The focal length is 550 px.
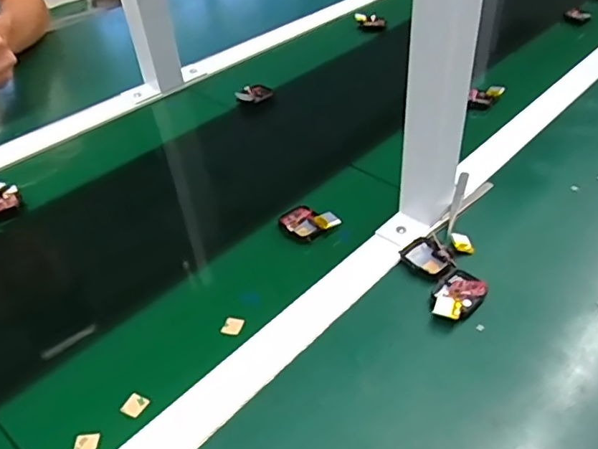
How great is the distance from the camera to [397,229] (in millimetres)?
536

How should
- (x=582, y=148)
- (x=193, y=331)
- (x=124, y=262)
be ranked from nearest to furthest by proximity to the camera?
(x=193, y=331) → (x=582, y=148) → (x=124, y=262)

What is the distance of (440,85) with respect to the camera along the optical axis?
447 mm

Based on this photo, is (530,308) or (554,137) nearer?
(530,308)

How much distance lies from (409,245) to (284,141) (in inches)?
12.82

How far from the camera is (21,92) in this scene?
32.75 inches

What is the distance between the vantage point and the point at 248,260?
522 millimetres

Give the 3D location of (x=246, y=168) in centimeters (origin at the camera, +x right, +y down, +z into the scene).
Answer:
(-7.6, -8.3, 82.7)

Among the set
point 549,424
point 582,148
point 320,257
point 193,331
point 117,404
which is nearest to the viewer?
point 549,424

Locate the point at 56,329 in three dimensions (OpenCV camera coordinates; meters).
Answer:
(-0.433, 0.190, 1.038)

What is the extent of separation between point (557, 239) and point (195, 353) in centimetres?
34.9

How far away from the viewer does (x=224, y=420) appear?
0.40m

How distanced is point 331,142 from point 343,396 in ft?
1.43

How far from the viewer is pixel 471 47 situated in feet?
1.43

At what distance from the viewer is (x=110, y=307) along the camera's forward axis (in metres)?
1.09

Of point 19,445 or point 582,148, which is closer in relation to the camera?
point 19,445

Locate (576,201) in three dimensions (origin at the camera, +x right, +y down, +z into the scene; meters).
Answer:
(0.290, -0.025, 0.548)

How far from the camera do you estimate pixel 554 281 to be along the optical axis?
47.5 centimetres

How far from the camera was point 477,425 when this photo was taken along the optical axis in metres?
0.38

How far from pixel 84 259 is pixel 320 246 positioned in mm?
683

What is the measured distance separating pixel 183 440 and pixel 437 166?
0.31 metres

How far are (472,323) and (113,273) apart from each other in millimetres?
811

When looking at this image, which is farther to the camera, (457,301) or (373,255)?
(373,255)
